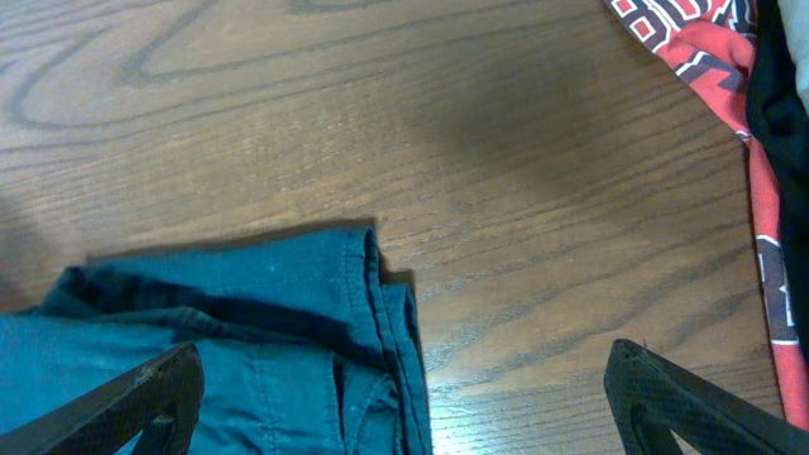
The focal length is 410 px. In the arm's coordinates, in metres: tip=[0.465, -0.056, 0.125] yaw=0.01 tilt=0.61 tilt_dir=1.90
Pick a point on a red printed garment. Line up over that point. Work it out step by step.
Red printed garment: pixel (698, 32)
Where the gripper would land: (454, 326)
Gap right in the picture ≈ 0.122 m
Gap up in the picture ≈ 0.143 m
Picture right, in the arm's axes = (cos(yaw), sin(yaw)) = (cos(0.01), sin(0.01)) = (1.000, 0.010)
Picture up, in the arm's axes = (-sin(yaw), cos(yaw)) = (-0.010, 1.000)
Move = gap right × picture right + gap up × picture up = 0.122 × (1.000, 0.010) + 0.143 × (-0.010, 1.000) = (0.121, 0.144) m
Target = tip + move = (0.465, -0.056) + (0.121, 0.144) = (0.586, 0.088) m
Length of the move = √(0.121² + 0.144²) = 0.188 m
Lined up before the move (within 0.02 m)? 0.188 ≥ 0.02, so no
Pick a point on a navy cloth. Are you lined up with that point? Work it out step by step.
Navy cloth: pixel (301, 330)
Where the gripper would land: (454, 326)
Gap right in the picture ≈ -0.088 m
Gap up in the picture ≈ -0.005 m
Picture right, in the arm's axes = (cos(yaw), sin(yaw)) = (cos(0.01), sin(0.01)) = (1.000, 0.010)
Picture up, in the arm's axes = (-sin(yaw), cos(yaw)) = (-0.010, 1.000)
Move = gap right × picture right + gap up × picture up = -0.088 × (1.000, 0.010) + (-0.005) × (-0.010, 1.000) = (-0.088, -0.006) m
Target = tip + move = (0.465, -0.056) + (-0.088, -0.006) = (0.377, -0.062) m
Length of the move = √((-0.088)² + (-0.006)²) = 0.088 m
Lined up (within 0.02 m)? 0.088 ≥ 0.02, so no
